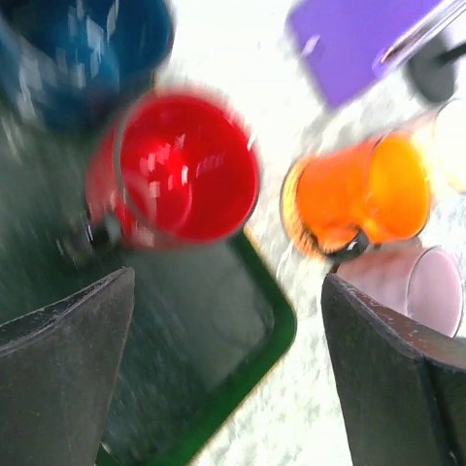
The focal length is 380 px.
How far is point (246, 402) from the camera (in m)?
0.318
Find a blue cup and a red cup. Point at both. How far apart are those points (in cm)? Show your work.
Blue cup: at (65, 60), depth ≈ 25.1 cm
Red cup: at (171, 182), depth ≈ 27.5 cm
Gap in the image plane ≈ 10.3 cm
Depth gap = 27.5 - 25.1 = 2.4 cm
Total distance = sqrt(gap in the image plane^2 + depth gap^2) = sqrt(10.3^2 + 2.4^2) = 10.6 cm
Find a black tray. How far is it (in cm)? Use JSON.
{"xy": [215, 322], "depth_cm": 30.3}
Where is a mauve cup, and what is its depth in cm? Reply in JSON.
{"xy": [425, 283], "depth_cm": 36.4}
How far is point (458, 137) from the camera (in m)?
0.371
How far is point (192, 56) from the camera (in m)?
0.314
